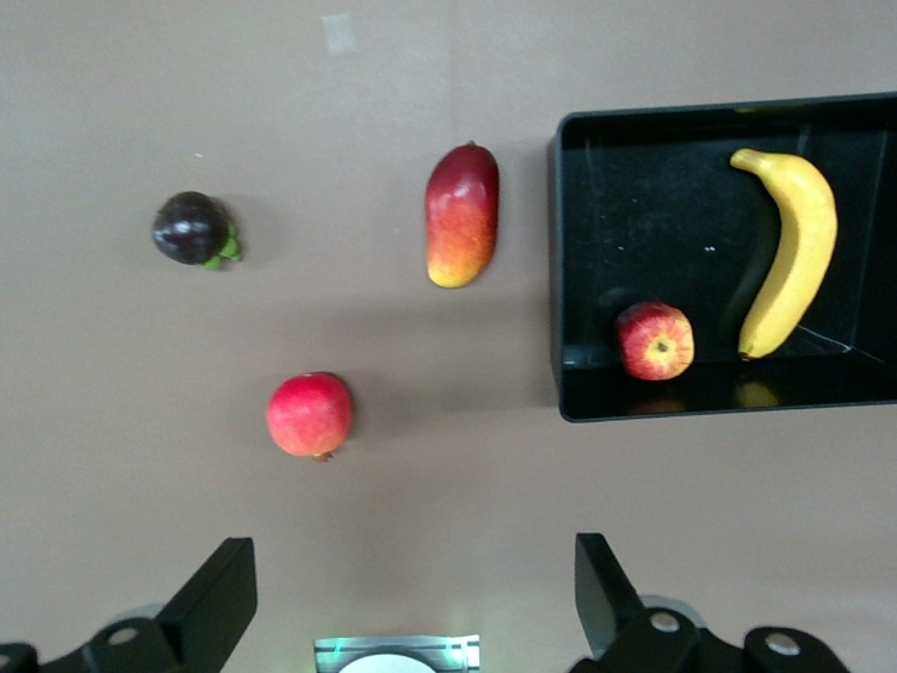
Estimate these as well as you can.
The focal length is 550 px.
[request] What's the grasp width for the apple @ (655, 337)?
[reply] 6.3 cm
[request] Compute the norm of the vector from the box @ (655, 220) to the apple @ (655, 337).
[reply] 11.1 cm
